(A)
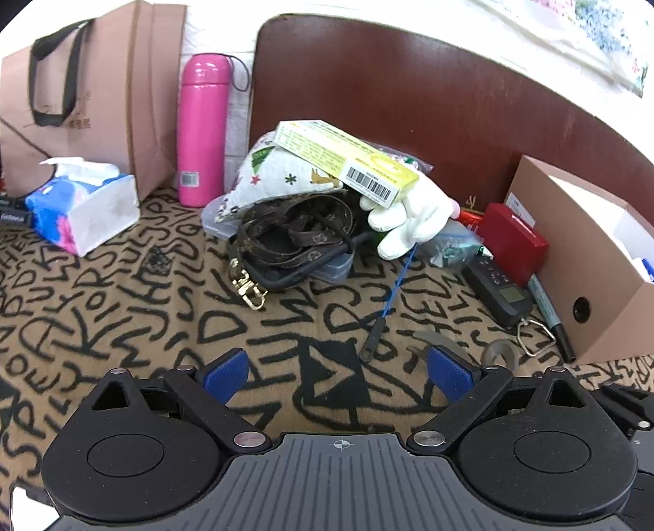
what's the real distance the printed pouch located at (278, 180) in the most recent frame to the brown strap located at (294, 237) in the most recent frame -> 4.9 cm.
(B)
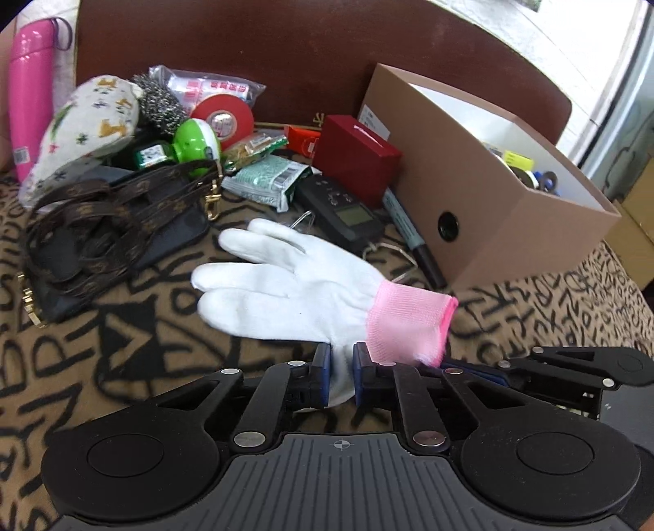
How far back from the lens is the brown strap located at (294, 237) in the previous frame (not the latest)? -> 22.7 cm.
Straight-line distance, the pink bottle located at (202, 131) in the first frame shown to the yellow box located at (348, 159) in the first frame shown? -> 20.9 cm.
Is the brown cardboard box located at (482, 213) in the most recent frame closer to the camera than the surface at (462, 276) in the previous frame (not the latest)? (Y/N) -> Y.
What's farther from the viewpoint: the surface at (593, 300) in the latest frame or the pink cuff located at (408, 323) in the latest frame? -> The surface at (593, 300) in the latest frame.
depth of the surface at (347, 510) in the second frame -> 4.0 cm.
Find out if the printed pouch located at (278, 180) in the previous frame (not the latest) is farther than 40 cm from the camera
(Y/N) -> N.
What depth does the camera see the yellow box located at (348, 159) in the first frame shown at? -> 22.5 cm.
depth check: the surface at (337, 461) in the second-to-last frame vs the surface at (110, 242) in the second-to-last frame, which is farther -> The surface at (110, 242) in the second-to-last frame.
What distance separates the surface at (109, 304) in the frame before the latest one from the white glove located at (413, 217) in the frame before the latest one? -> 28.2 cm.
